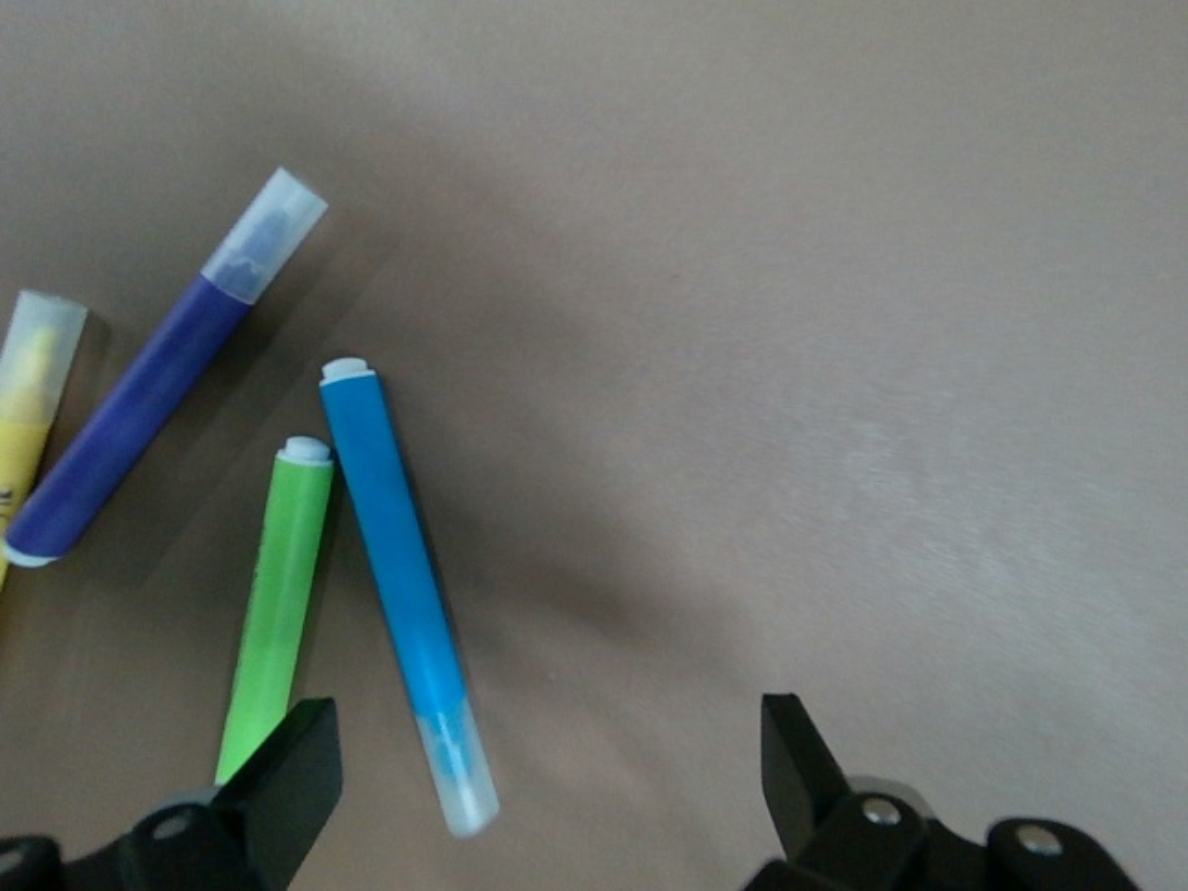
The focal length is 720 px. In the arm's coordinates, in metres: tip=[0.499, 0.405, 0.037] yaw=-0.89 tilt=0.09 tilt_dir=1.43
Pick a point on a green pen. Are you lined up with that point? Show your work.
Green pen: pixel (303, 468)
Spot straight below the gripper: (565, 660)
Error right in the picture ≈ -0.064 m
Error up in the picture ≈ 0.054 m
Picture right, in the arm's axes = (cos(yaw), sin(yaw)) = (cos(-0.89), sin(-0.89)) = (0.629, -0.777)
Picture up, in the arm's axes = (-sin(yaw), cos(yaw)) = (0.777, 0.629)
Move = error right × picture right + error up × picture up = -0.064 × (0.629, -0.777) + 0.054 × (0.777, 0.629) = (0.002, 0.084) m
New position = tip + move = (0.499, 0.405) + (0.002, 0.084) = (0.501, 0.489) m
Length of the move = √(0.002² + 0.084²) = 0.084 m
Lined up (within 0.02 m)? 0.084 ≥ 0.02, so no
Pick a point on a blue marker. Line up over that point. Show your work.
Blue marker: pixel (353, 398)
Spot straight below the gripper: (565, 660)
Error right in the picture ≈ -0.051 m
Error up in the picture ≈ 0.072 m
Picture right, in the arm's axes = (cos(yaw), sin(yaw)) = (cos(-0.89), sin(-0.89)) = (0.629, -0.777)
Picture up, in the arm's axes = (-sin(yaw), cos(yaw)) = (0.777, 0.629)
Move = error right × picture right + error up × picture up = -0.051 × (0.629, -0.777) + 0.072 × (0.777, 0.629) = (0.024, 0.085) m
New position = tip + move = (0.499, 0.405) + (0.024, 0.085) = (0.523, 0.490) m
Length of the move = √(0.024² + 0.085²) = 0.088 m
Lined up before moving (within 0.02 m)? 0.088 ≥ 0.02, so no
